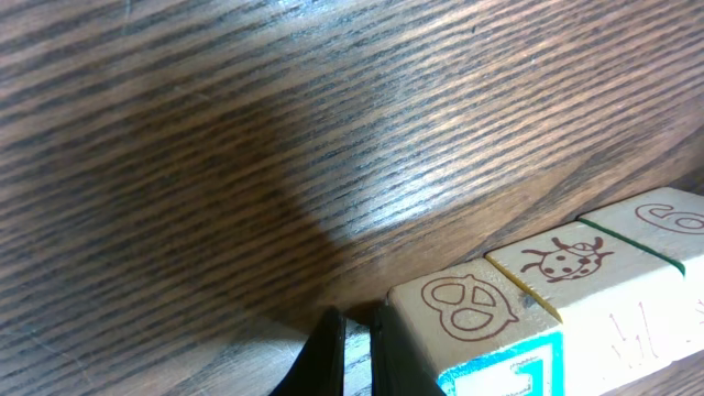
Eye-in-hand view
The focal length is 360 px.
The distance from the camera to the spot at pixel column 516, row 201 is 9.8cm.
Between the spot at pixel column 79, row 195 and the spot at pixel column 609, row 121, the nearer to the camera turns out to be the spot at pixel column 79, row 195.
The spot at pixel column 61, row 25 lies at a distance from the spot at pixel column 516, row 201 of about 10.7cm.
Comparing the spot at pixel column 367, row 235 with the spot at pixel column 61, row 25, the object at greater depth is the spot at pixel column 367, row 235.
